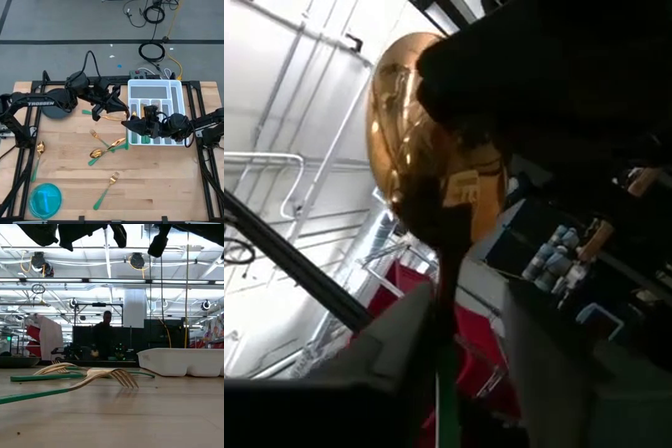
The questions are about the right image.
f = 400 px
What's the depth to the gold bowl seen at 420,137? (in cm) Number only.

9.3

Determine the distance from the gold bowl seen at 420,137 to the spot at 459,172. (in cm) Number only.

1.2

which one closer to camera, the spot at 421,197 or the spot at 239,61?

spot at 421,197

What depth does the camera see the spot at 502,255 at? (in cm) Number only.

478.9

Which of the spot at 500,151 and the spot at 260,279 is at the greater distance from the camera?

spot at 260,279

